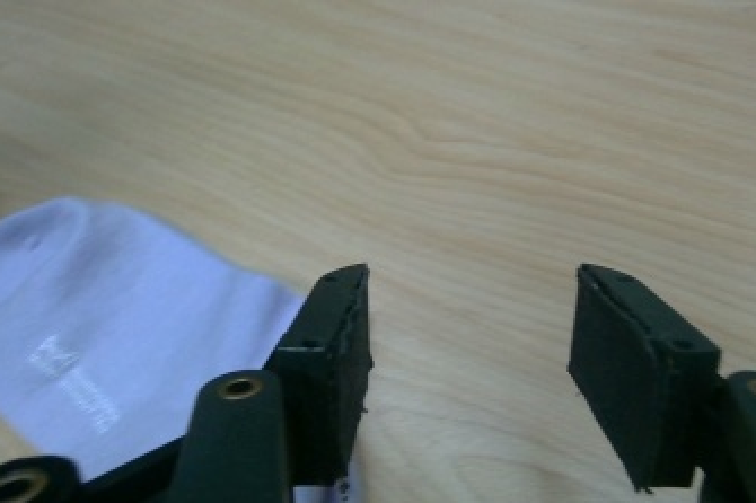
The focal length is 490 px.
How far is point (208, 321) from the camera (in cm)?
17.1
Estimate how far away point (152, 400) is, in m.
0.155
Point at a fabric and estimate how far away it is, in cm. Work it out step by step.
Position in the image: (107, 314)
Edge pixels: (31, 442), (166, 225)
Size in pixels = √((166 - 31)² + (442 - 225)²) = 256 px
Physical size ≈ 8.6 cm
Distance from the camera = focal length × physical size / size in pixels = 490 × 8.6 / 256 = 16.5 cm
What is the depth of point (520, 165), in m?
0.207
